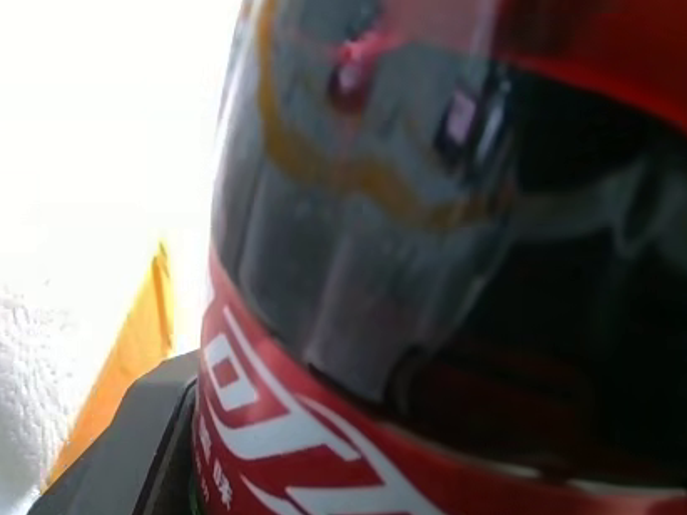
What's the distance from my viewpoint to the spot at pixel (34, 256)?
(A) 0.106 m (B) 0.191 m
(A) 0.106 m

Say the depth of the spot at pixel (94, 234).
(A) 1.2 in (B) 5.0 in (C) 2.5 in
(B) 5.0 in

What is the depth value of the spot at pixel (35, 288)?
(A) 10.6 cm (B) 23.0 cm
(A) 10.6 cm

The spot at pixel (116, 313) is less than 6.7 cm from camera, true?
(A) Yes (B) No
(B) No

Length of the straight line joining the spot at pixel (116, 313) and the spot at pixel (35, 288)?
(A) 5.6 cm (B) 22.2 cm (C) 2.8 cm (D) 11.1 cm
(C) 2.8 cm

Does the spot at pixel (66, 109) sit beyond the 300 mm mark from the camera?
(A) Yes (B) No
(B) No

